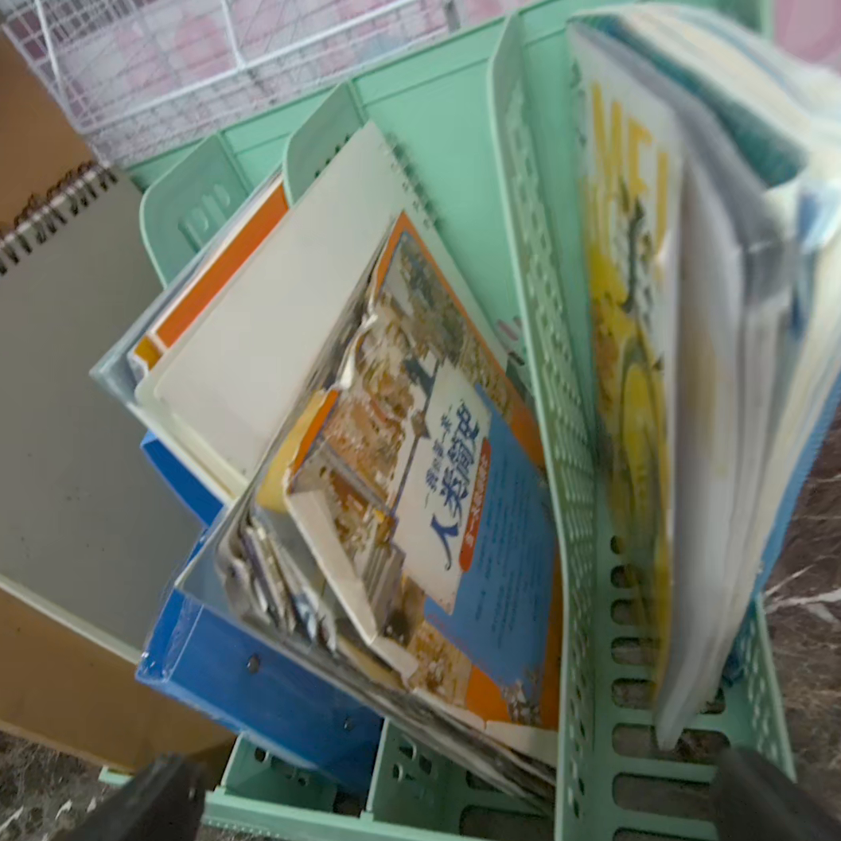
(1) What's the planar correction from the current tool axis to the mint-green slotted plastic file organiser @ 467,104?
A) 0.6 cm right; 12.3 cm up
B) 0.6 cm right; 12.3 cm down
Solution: A
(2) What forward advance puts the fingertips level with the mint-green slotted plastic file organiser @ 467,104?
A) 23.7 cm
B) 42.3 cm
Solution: A
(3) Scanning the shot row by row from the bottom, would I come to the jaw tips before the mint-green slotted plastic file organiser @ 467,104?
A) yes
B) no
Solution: A
